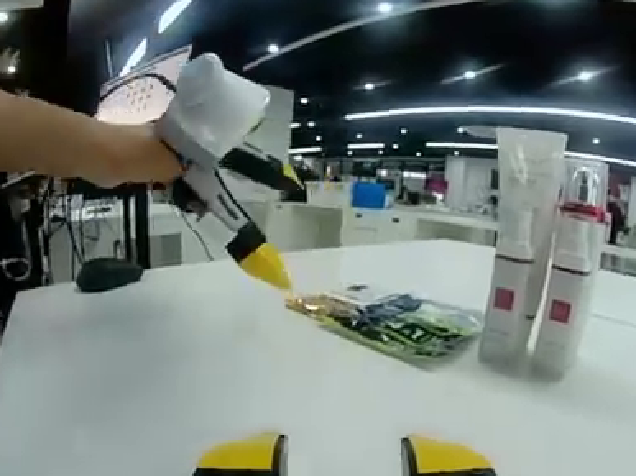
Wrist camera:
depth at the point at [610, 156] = 3.84 m
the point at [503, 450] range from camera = 0.14 m
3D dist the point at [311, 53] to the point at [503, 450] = 4.70 m
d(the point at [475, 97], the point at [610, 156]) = 2.35 m
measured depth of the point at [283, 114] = 4.98 m
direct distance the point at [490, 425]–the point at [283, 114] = 5.25 m
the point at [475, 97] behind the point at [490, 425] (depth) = 4.24 m
